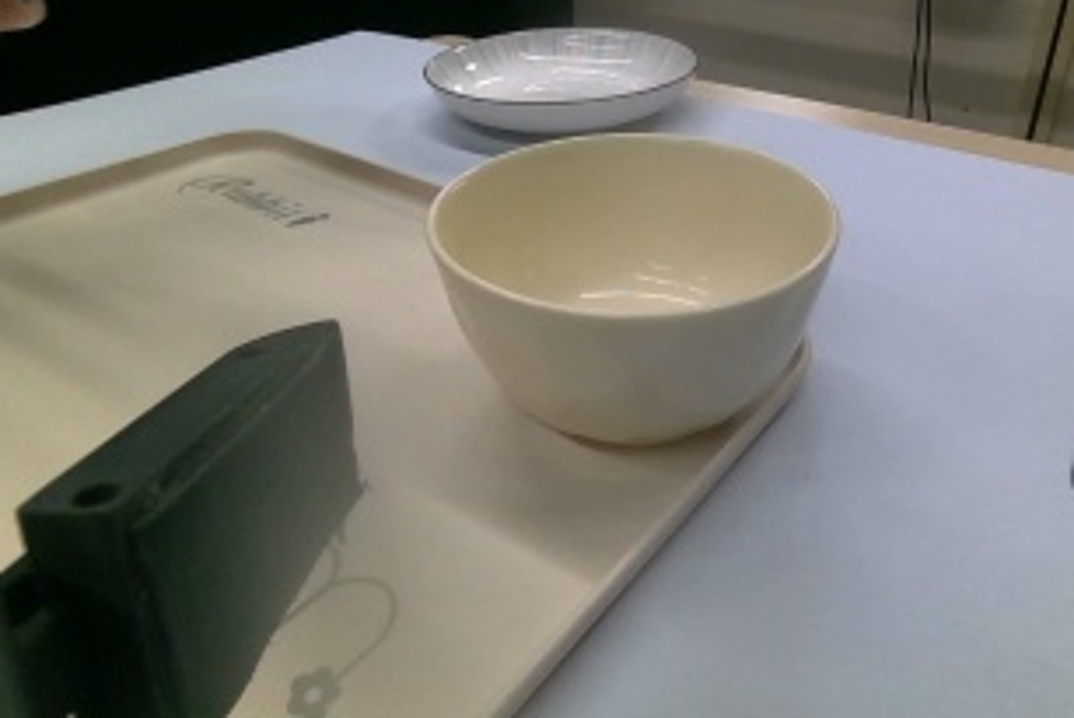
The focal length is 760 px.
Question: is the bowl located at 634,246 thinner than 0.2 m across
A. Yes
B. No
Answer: A

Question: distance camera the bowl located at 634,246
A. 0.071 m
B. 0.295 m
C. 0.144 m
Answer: B

